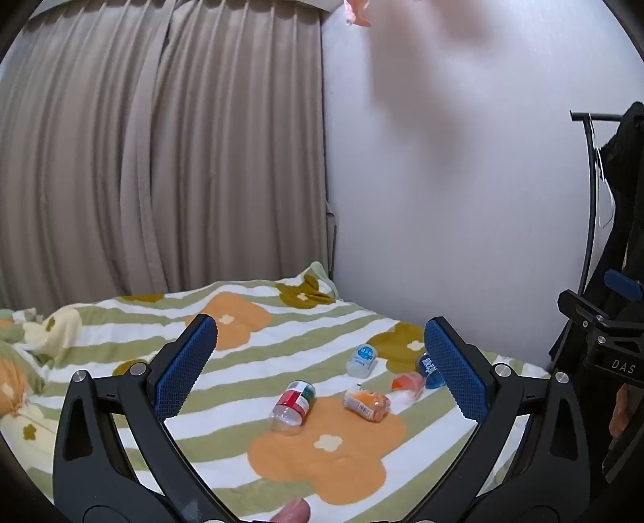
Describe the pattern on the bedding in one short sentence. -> It has green and white stripes with large flowers.
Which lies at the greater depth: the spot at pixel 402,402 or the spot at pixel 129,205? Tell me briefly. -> The spot at pixel 129,205 is farther.
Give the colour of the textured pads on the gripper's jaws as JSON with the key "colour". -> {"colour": "blue"}
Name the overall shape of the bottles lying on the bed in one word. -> Cylindrical
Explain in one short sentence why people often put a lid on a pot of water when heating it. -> A lid traps heat so the water boils faster.
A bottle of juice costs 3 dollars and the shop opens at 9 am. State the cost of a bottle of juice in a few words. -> 3 dollars
